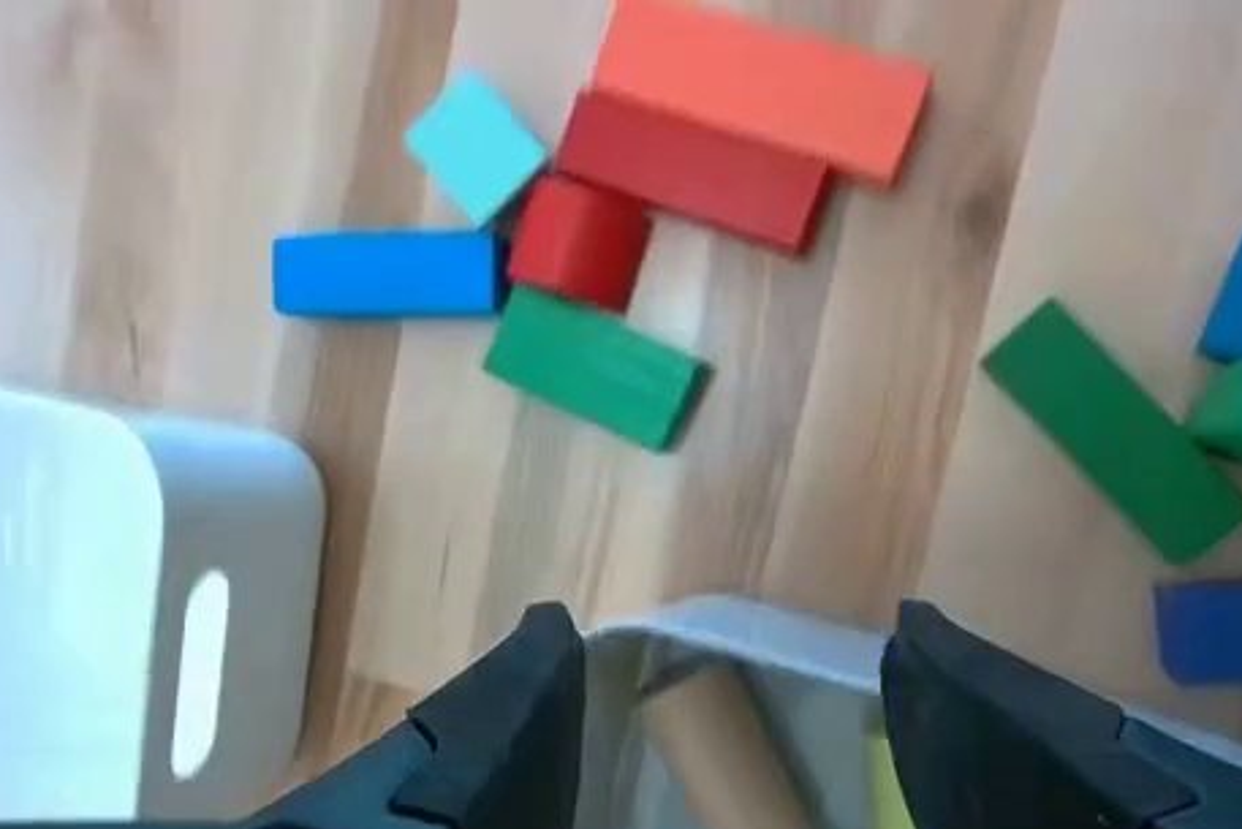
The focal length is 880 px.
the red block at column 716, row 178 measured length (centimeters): 7
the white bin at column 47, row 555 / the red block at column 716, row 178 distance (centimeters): 27
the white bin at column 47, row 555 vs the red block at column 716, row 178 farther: white bin
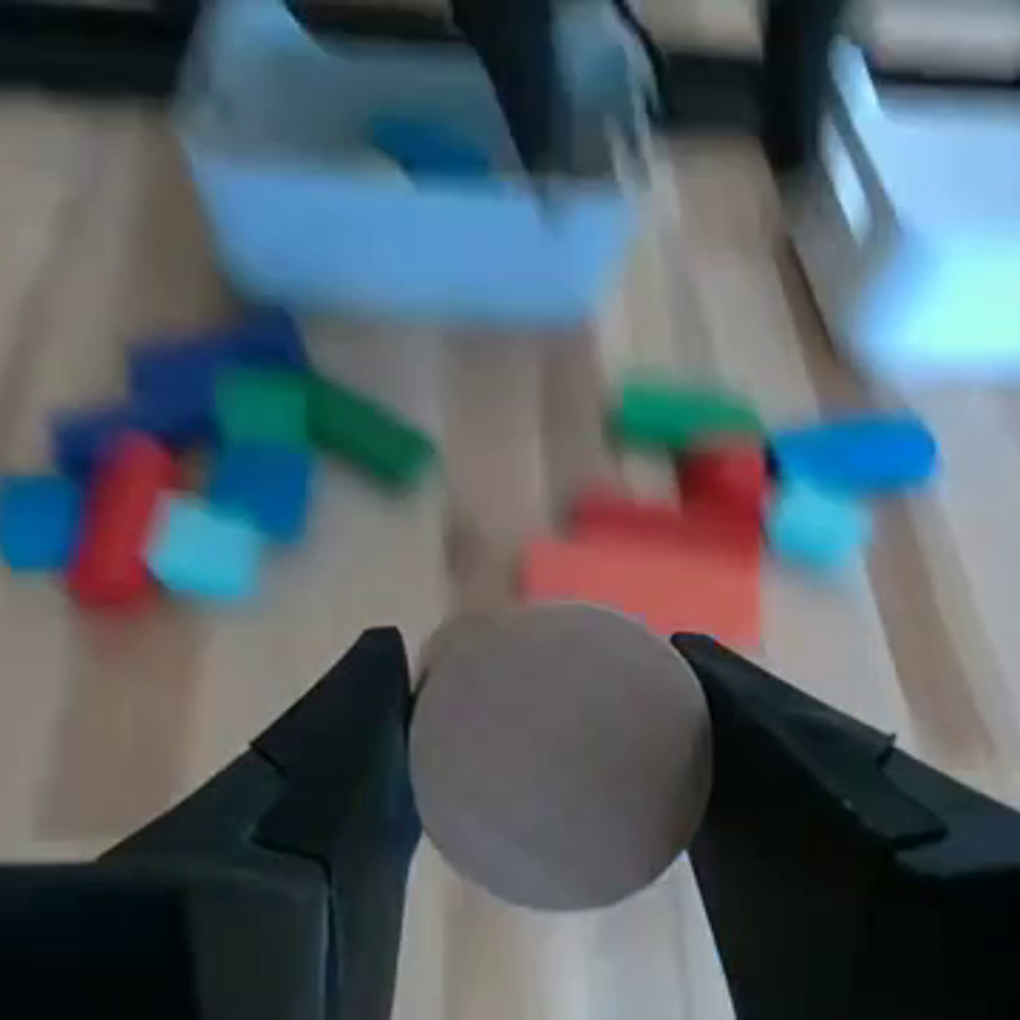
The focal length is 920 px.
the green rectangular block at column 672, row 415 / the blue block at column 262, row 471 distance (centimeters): 18
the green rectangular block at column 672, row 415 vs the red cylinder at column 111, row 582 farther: green rectangular block
